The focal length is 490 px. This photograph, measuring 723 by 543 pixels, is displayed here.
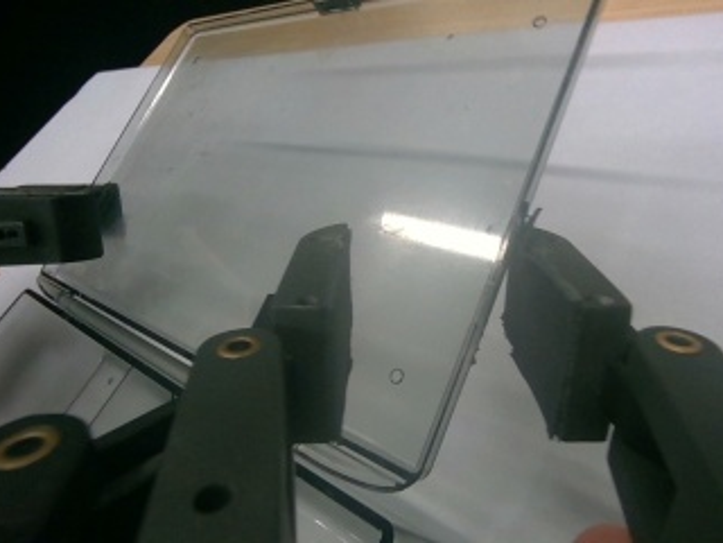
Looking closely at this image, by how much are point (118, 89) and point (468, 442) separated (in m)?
0.431

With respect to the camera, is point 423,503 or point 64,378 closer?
point 423,503

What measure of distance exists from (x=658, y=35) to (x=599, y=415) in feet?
0.541

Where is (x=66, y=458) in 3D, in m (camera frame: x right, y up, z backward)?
(-0.033, -0.021, -0.058)

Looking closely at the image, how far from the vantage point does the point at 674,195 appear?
137 millimetres

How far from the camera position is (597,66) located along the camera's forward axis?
0.180m

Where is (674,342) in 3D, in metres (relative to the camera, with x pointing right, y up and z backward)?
(0.047, -0.011, -0.070)

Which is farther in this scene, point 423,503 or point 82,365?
point 82,365

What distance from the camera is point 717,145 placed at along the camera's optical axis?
138 millimetres

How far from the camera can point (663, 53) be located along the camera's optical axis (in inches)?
6.62

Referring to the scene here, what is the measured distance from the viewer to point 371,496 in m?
0.131

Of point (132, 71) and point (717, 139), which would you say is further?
point (132, 71)

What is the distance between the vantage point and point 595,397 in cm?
7.4

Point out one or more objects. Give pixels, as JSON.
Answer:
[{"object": "lid", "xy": [349, 148]}]

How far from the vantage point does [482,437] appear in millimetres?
126

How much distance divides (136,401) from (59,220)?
2.89 inches

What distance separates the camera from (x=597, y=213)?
0.478 feet
